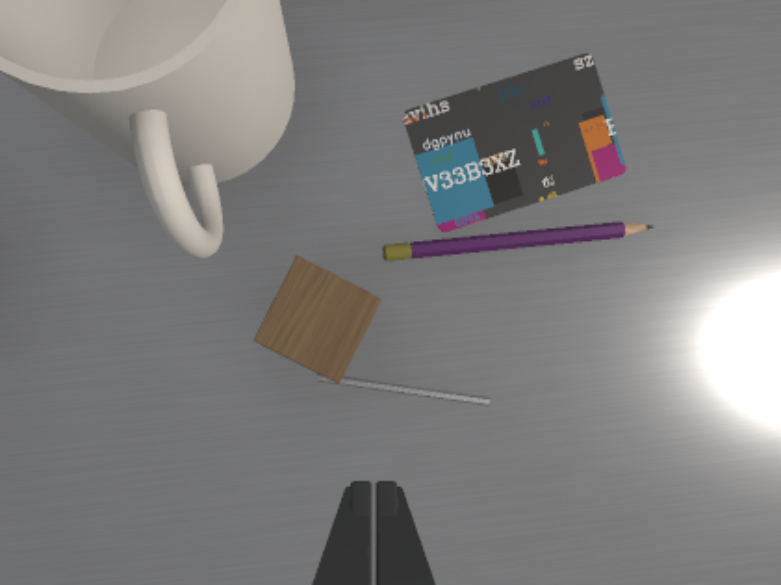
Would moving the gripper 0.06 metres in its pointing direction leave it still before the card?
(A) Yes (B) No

A

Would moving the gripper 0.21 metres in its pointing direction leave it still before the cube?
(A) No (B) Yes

A

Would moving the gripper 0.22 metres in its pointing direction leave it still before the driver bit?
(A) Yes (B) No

B

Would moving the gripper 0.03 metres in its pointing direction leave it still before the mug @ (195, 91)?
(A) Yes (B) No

A

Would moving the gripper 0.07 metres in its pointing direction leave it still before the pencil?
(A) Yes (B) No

A

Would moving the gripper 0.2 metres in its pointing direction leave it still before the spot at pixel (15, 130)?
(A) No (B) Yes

A

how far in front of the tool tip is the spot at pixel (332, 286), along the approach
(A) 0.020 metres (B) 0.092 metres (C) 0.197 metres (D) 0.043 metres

B

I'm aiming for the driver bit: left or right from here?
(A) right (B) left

A

